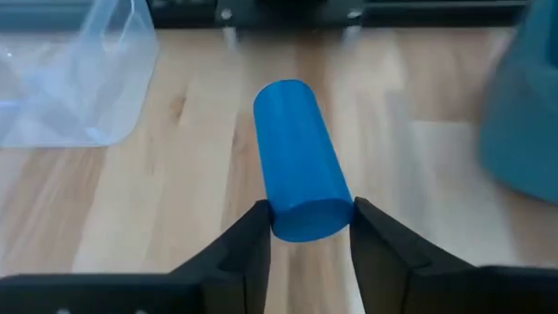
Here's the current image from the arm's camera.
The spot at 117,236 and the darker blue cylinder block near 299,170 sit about 14.3 cm from each other.
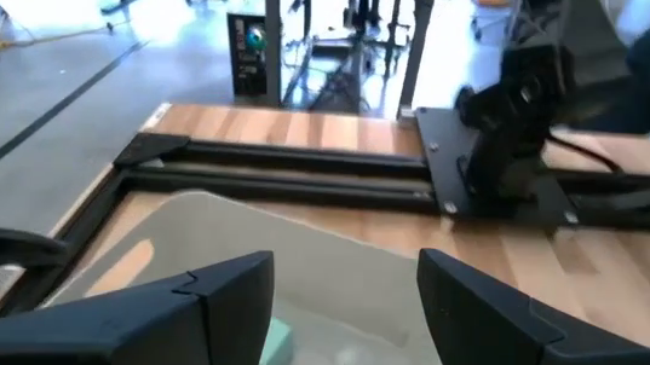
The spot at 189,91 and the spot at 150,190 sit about 231.4 cm from each other.
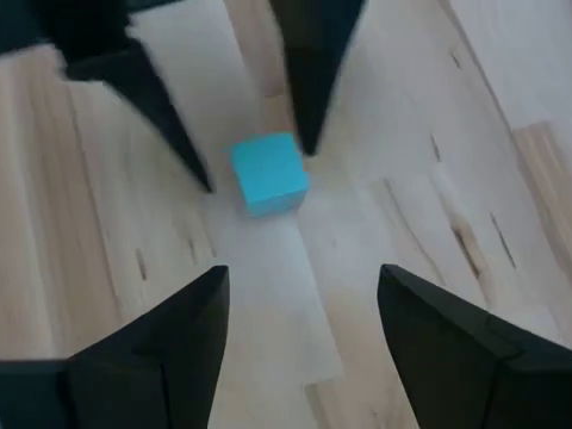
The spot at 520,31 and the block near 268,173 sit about 18.7 cm from each other.
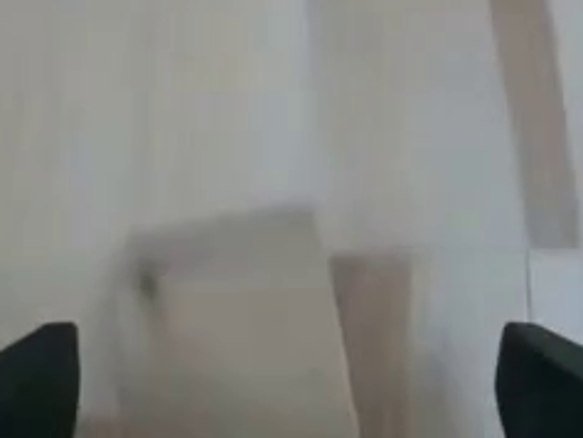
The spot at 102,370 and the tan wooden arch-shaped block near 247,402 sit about 4.0 cm from each other.
